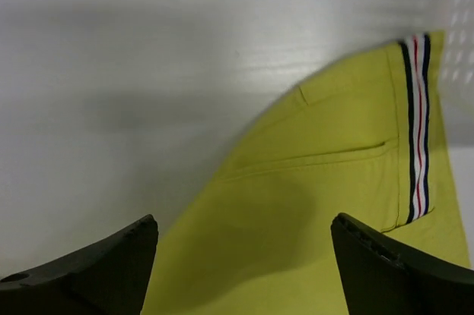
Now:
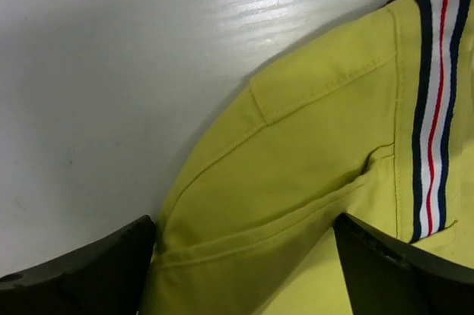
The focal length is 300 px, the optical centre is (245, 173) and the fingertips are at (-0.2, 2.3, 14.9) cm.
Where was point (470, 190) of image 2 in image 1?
[443, 189]
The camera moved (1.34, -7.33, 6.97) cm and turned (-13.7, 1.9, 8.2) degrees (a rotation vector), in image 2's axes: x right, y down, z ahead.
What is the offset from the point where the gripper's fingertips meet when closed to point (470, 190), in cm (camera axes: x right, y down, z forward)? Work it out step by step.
Match in image 1: (443, 189)
Lens distortion: small
Without the rotation = (443, 189) rotated by (13.7, -1.9, -8.2) degrees = (429, 89)
Parallax in y = 89 − 190 = -101 px
Pixels from centre = 89 − 173 = -84 px
Depth = (focal length × move down − pixels from centre × move ahead) ÷ parallax = (300 × (-7.33) − (-84) × 6.97) ÷ (-101) = (-2199 − (-585.48)) ÷ (-101) = -1613.52 ÷ (-101) = 16.0 cm
Right of the camera ≈ 12.2 cm
Down from the camera ≈ 1.0 cm
From the fingertips = (right, down, depth) − fingertips = (12.2, 1.0, 16.0) − (-0.2, 2.3, 14.9) = (12.4, -1.3, 1.1) cm
If I closed now, would that point be between the fingertips? no
